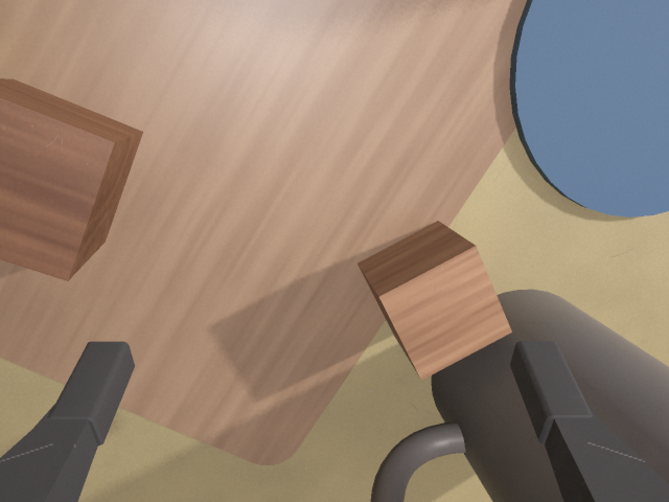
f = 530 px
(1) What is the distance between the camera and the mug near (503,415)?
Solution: 5.9 inches
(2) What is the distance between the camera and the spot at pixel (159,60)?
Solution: 6.0 inches
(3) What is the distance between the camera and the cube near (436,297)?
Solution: 6.1 inches
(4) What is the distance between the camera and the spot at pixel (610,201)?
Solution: 7.3 inches
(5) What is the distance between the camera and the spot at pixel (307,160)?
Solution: 6.6 inches
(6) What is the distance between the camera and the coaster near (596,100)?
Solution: 6.8 inches
